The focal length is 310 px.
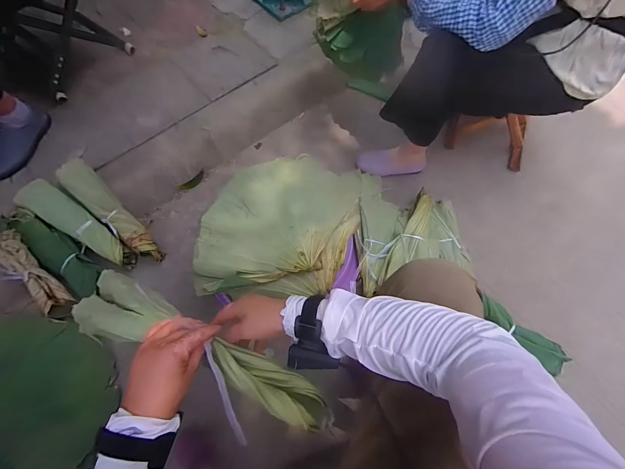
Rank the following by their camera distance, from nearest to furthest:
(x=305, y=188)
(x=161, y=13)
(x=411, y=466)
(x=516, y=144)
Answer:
1. (x=411, y=466)
2. (x=305, y=188)
3. (x=516, y=144)
4. (x=161, y=13)

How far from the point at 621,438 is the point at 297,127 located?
1397 millimetres

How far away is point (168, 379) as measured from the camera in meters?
0.367

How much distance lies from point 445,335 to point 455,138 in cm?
92.5

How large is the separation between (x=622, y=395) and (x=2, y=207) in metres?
2.028

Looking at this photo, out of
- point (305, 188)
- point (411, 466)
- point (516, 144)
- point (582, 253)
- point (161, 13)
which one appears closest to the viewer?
point (411, 466)

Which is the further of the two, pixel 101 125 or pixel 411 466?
pixel 101 125

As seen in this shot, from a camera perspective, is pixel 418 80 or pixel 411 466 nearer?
pixel 411 466

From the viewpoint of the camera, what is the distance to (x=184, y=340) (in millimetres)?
396

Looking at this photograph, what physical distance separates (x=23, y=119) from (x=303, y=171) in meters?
0.940

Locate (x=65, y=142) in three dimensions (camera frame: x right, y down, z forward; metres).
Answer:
(-0.875, -0.326, 1.096)

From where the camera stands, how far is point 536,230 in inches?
39.89

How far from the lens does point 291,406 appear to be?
0.422 m

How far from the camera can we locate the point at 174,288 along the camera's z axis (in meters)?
0.940

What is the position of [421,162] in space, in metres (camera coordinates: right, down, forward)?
(0.369, -0.243, 1.051)

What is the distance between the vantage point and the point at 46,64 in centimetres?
101.8

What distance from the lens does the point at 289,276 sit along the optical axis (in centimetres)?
73.0

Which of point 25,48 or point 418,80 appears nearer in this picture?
point 418,80

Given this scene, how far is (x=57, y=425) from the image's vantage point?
2.400 ft

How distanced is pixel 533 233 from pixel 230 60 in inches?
49.45

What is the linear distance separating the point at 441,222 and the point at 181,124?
91.7cm

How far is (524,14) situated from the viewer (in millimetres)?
596

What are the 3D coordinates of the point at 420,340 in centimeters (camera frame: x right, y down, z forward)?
(12.0, 11.7, 34.2)
